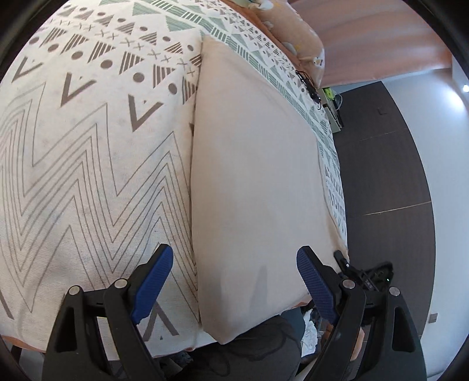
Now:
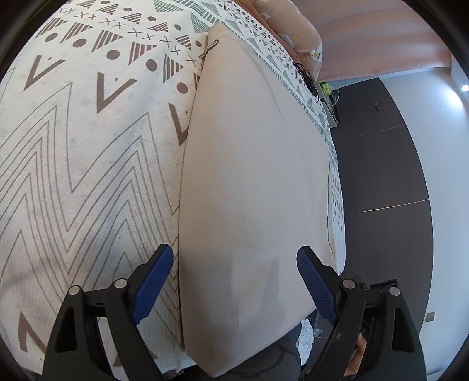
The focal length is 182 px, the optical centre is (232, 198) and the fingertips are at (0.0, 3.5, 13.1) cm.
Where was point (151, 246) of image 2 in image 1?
[178, 238]
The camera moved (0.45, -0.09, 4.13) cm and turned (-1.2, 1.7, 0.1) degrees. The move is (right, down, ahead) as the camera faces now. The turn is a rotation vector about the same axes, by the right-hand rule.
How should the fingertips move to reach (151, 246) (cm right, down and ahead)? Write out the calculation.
In image 1: (178, 238)
Lens distortion: too large to triangulate
Estimated depth ≈ 12.2 cm
Right of the camera ≈ -6.1 cm
Down from the camera ≈ 3.5 cm
From the fingertips = (right, down, depth) - fingertips = (-6.1, 3.5, 12.2) - (0.0, 3.5, 13.1) = (-6.1, 0.0, -0.9) cm
Between the fingers? no
